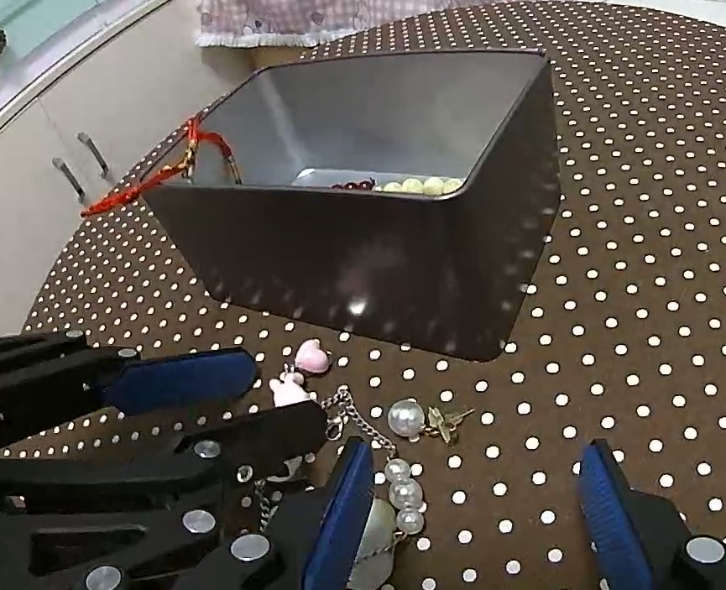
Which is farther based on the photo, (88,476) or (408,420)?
(408,420)

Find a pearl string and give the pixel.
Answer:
(405,497)

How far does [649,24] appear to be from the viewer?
1.034ft

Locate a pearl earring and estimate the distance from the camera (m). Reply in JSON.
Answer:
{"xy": [407, 419], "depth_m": 0.155}

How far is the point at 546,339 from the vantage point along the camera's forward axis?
6.53 inches

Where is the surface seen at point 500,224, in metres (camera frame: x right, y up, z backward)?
(0.039, 0.021, -0.145)

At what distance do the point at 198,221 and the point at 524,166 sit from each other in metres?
0.12

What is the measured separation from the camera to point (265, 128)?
252mm

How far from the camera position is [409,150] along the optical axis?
0.24 meters

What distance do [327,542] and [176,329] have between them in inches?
6.83

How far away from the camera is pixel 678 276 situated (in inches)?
6.44

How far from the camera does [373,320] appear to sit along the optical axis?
181 mm

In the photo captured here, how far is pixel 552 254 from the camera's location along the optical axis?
0.19 m

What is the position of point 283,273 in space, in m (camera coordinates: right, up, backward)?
(-0.029, 0.008, -0.186)

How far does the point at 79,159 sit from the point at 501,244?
950 mm

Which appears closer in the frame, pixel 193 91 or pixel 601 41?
pixel 601 41

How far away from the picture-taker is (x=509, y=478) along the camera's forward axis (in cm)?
13.9

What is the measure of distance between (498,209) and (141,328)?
18.6 cm

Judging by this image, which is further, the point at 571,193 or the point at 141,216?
the point at 141,216

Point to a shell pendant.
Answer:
(372, 547)
